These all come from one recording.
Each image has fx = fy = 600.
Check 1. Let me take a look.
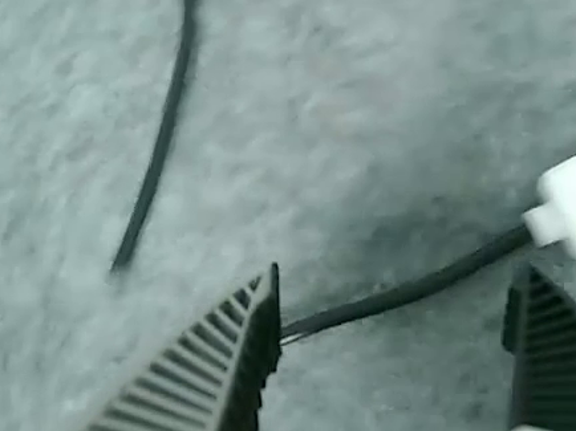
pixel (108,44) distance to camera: 19 cm
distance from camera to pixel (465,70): 17 cm
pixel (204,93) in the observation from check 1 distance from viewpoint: 19 cm
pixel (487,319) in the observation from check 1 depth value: 17 cm
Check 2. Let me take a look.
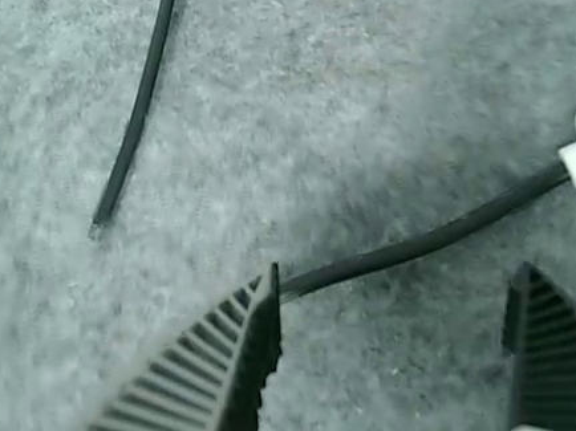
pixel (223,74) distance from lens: 17 cm
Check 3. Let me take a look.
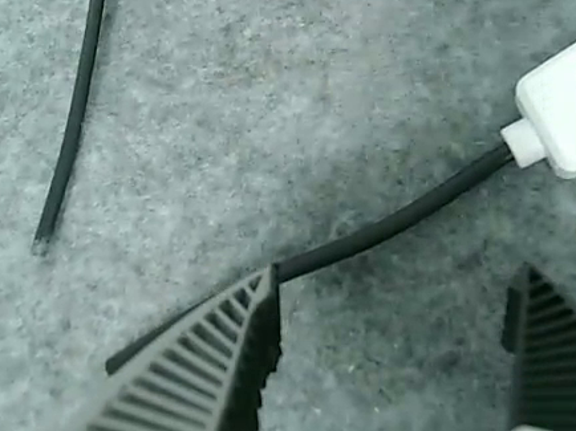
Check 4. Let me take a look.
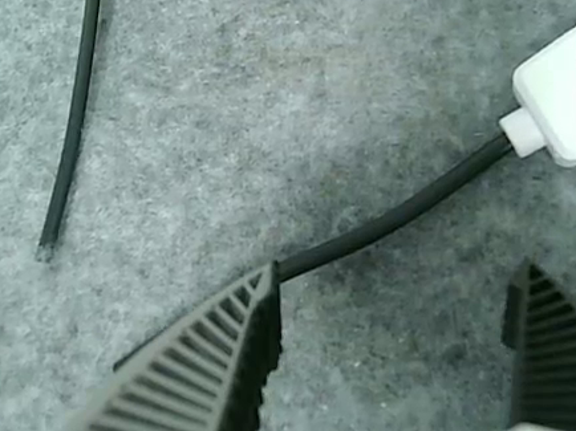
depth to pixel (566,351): 9 cm
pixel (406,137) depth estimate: 15 cm
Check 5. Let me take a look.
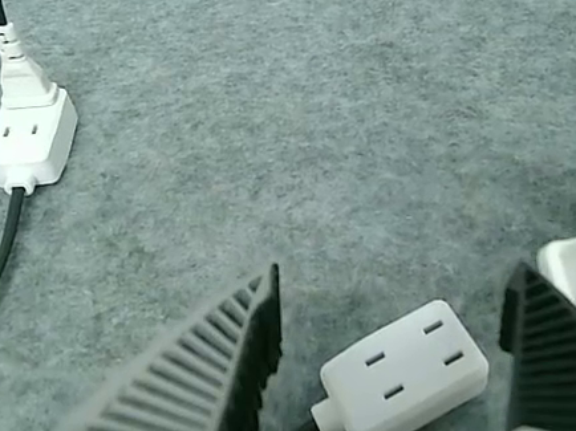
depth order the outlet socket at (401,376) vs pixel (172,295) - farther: pixel (172,295)
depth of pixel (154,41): 27 cm
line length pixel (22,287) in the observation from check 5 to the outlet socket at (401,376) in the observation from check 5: 13 cm
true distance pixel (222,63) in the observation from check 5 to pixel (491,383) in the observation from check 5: 16 cm
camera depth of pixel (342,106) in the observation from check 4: 16 cm
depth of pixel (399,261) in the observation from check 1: 17 cm
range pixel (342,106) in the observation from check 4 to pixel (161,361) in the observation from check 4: 8 cm
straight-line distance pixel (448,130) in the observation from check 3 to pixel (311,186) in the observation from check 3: 4 cm
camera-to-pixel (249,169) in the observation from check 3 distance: 16 cm
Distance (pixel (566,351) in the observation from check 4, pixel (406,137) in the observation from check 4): 7 cm
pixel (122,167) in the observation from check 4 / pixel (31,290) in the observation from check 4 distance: 4 cm
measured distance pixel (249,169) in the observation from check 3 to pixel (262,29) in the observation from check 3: 4 cm
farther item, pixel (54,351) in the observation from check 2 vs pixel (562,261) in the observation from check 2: pixel (54,351) in the observation from check 2
